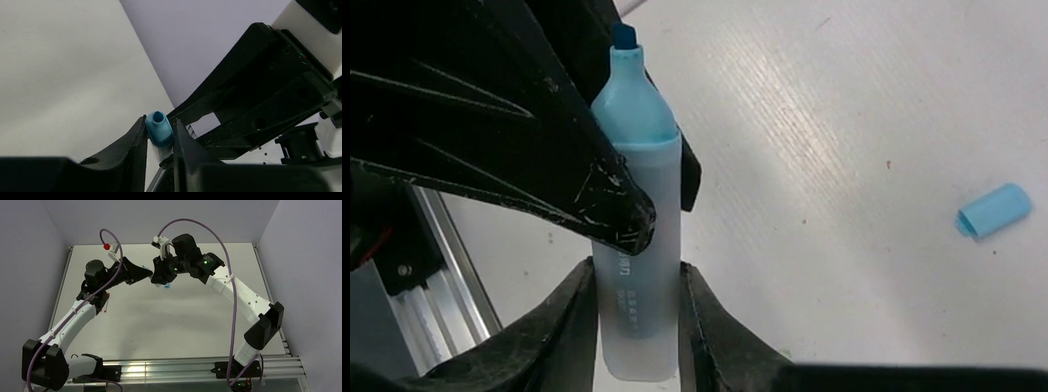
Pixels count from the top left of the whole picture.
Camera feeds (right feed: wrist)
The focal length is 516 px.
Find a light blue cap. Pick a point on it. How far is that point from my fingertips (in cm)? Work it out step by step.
Where the fingertips would meet: pixel (638, 276), depth: about 14.9 cm
Light blue cap: pixel (993, 211), depth: about 35.0 cm
Forward = object depth - fingertip depth = 35.0 - 14.9 = 20.1 cm
Right of the fingertips: about 23.7 cm
Down from the fingertips: about -1.8 cm
Distance = sqrt(forward^2 + right^2 + down^2) = sqrt(20.1^2 + 23.7^2 + (-1.8)^2) = 31.1 cm
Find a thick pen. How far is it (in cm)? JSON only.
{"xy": [637, 294], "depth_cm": 14.0}
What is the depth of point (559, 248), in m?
0.467
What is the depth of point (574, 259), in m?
0.462
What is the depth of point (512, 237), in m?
0.484
